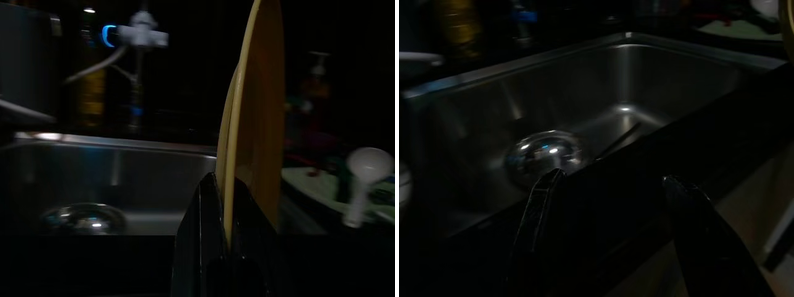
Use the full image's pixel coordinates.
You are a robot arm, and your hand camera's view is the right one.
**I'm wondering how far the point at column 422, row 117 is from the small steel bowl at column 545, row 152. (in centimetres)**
That's roughly 22.3 cm.

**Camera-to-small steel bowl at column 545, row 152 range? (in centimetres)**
52.5 cm or so.

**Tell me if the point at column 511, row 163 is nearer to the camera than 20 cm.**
No

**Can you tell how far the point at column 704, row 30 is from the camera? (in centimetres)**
Looks like 51.5 cm.

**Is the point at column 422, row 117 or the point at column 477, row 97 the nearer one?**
The point at column 422, row 117 is closer to the camera.

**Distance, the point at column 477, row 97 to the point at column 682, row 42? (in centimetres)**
roughly 44.6 cm

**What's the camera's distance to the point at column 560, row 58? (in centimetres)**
Estimated at 55.6 cm.

